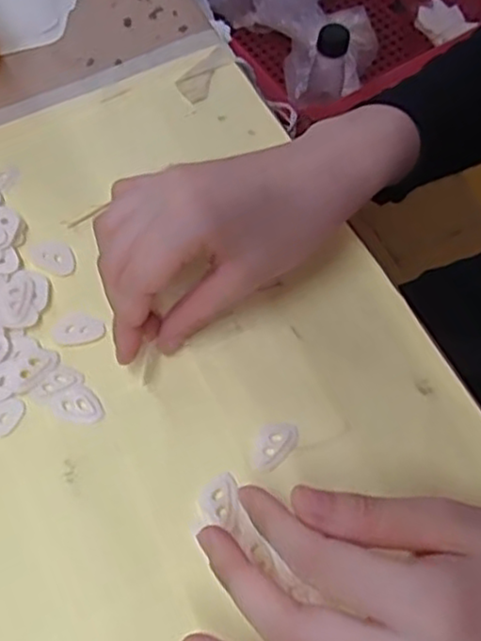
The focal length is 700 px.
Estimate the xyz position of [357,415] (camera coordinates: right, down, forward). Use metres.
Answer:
(0.054, 0.043, 0.337)

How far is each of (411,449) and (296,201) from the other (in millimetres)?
124

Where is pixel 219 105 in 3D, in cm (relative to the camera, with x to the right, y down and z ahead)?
(-1.2, -12.8, 40.9)

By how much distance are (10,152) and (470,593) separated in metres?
0.313

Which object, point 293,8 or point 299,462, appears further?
point 293,8

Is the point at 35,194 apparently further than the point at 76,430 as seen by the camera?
Yes

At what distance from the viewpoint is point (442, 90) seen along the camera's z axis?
0.436m

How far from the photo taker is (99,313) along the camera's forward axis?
35.3 cm

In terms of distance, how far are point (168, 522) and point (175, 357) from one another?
76 mm

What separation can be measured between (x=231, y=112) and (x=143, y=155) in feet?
0.193

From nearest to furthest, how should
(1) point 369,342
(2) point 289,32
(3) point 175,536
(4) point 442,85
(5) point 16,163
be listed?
1. (3) point 175,536
2. (1) point 369,342
3. (5) point 16,163
4. (4) point 442,85
5. (2) point 289,32

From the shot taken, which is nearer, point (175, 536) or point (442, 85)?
point (175, 536)

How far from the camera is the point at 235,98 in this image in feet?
1.347

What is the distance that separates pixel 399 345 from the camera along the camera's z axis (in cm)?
35.1

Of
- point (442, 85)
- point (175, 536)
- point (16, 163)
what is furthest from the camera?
point (442, 85)

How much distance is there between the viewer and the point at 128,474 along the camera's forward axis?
0.326m

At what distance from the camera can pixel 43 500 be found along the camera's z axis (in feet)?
1.047

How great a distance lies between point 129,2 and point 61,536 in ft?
1.081

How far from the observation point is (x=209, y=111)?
0.407 metres

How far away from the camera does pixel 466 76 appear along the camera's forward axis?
0.439m

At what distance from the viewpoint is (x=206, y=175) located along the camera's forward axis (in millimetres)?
309

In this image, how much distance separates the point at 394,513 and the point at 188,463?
0.103 m

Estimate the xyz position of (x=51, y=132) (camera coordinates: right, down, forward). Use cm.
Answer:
(-11.1, -11.0, 39.9)
